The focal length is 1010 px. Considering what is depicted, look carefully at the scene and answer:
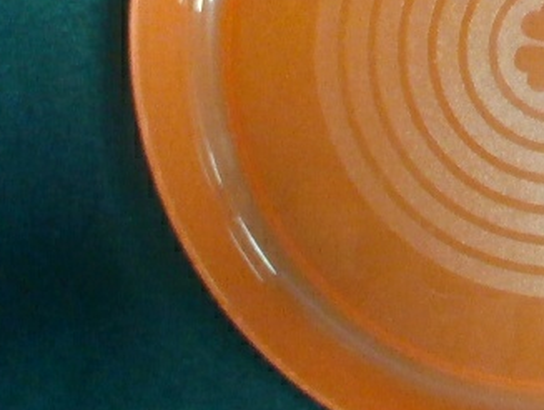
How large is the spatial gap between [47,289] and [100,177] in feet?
0.09

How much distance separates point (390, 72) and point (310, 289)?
0.05 metres

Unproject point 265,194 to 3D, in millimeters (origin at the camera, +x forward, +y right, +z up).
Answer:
(230, -2, 2)

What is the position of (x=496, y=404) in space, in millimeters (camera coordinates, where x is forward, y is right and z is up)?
(222, 50, -44)

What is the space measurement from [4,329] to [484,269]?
110 millimetres

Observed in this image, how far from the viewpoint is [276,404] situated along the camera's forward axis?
0.761 ft

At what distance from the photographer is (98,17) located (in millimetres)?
236

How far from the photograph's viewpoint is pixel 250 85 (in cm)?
23.0

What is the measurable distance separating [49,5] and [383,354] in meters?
0.11

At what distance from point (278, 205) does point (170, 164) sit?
27mm

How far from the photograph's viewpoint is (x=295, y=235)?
0.23 m

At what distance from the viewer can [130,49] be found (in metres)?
0.22

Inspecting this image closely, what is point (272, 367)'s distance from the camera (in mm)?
232

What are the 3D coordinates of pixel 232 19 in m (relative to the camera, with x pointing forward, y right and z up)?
(0.229, -0.009, 0.042)

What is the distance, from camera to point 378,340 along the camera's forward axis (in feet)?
0.74

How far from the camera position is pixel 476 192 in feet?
0.74

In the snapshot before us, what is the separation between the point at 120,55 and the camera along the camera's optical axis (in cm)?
23.5

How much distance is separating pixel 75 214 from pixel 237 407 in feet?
0.19
